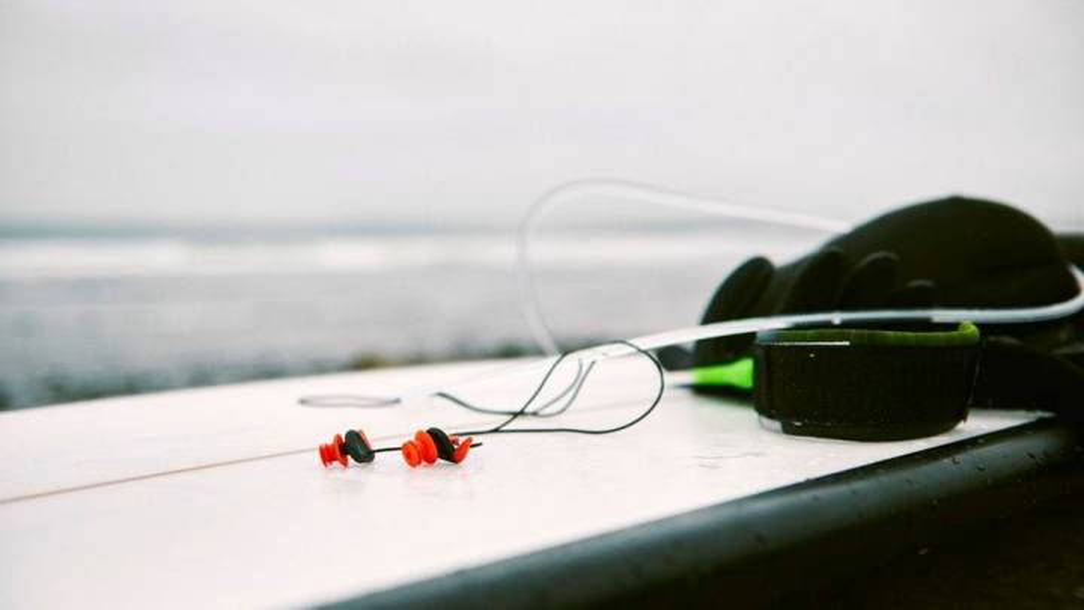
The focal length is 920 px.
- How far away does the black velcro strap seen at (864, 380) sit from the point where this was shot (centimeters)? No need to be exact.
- About 38 centimeters.
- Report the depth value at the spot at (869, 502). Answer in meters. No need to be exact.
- About 0.32 meters.
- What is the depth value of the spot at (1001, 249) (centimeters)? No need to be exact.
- About 52 centimeters.
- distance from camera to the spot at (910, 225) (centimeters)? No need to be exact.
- About 54 centimeters.
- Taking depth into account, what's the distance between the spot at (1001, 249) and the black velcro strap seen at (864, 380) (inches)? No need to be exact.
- About 8 inches.
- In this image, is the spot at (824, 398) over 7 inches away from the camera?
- Yes.
